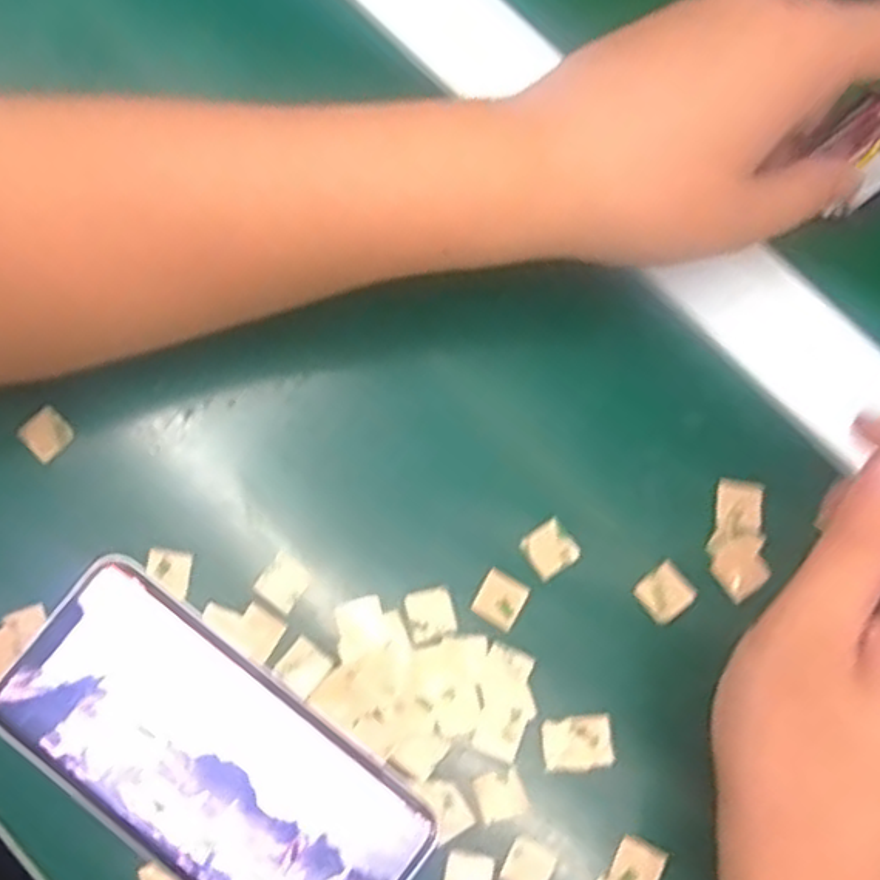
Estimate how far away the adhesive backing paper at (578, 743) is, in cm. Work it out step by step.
Edge pixels: (540, 744), (613, 744)
True size ≈ 2.4 cm
Size in pixels = 613 − 540 = 73 px
Focal length ≈ 910 px
Depth = focal length × true size / size in pixels = 910 × 2.4 / 73 = 29.9 cm
